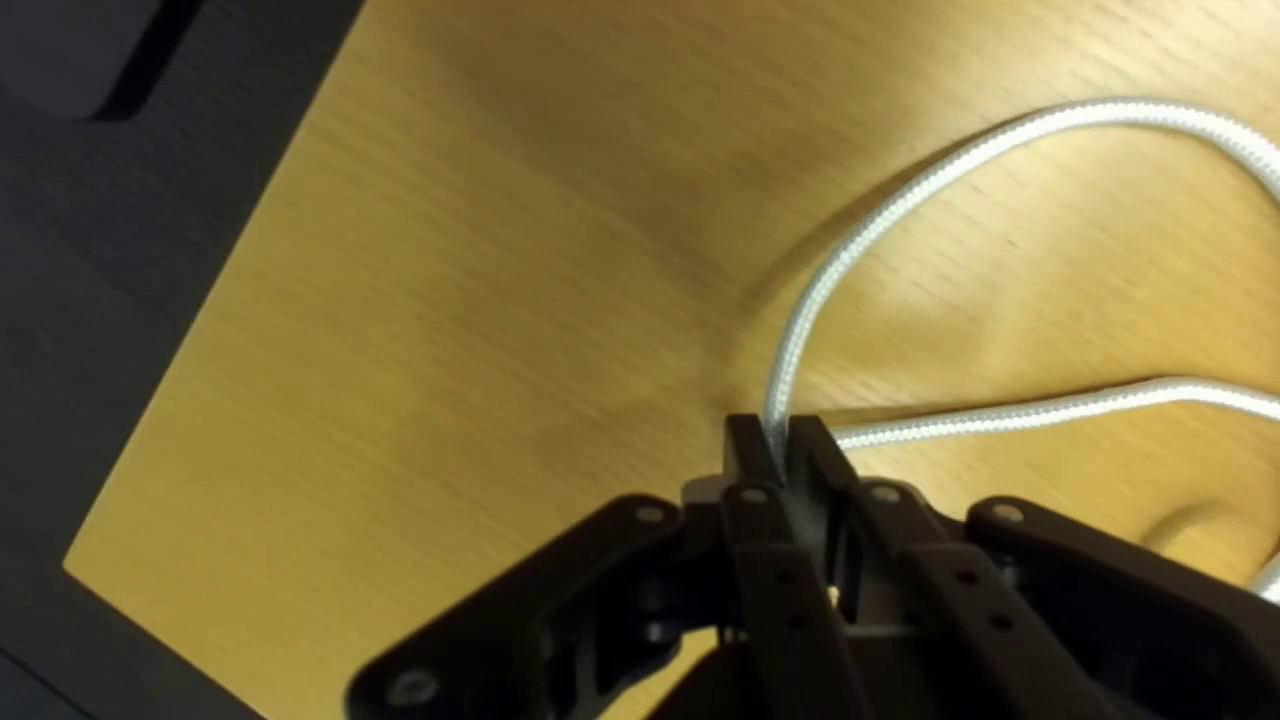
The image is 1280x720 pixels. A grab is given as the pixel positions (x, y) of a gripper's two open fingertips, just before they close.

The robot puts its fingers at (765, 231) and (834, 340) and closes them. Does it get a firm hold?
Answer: Yes

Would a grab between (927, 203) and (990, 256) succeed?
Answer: No

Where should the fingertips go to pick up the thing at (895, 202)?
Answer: [[798, 244], [857, 298]]

